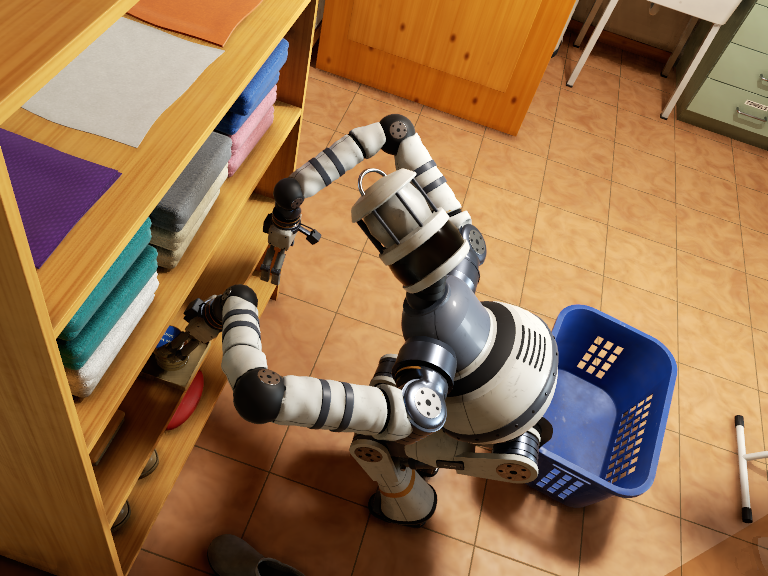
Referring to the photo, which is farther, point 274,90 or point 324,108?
point 324,108

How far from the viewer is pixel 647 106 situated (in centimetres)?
351.6

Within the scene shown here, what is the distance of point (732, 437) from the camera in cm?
231.2

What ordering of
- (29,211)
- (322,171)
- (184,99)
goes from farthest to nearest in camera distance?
1. (322,171)
2. (184,99)
3. (29,211)

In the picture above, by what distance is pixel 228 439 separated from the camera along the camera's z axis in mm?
1949

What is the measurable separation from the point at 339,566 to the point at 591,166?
6.889 ft

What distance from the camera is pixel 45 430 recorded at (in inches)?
39.62

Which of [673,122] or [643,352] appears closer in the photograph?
[643,352]

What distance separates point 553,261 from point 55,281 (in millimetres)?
2096

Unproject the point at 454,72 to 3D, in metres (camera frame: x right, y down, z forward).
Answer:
(0.302, -0.922, 2.958)

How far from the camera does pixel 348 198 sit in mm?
2656

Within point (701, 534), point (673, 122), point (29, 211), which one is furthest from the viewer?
point (673, 122)

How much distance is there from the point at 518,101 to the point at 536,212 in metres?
0.520

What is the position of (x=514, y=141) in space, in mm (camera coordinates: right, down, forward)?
(585, -657, 3101)

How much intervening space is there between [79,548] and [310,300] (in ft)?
3.572

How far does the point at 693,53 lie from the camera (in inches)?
140.20

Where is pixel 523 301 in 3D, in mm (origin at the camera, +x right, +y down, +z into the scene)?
(506, 49, 2505)

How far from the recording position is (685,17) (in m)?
3.636

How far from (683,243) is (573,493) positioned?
1.417 meters

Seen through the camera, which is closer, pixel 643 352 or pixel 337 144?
pixel 337 144

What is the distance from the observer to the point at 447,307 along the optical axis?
1324 mm

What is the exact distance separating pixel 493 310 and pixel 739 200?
225.5 centimetres

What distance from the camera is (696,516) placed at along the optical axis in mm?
2097
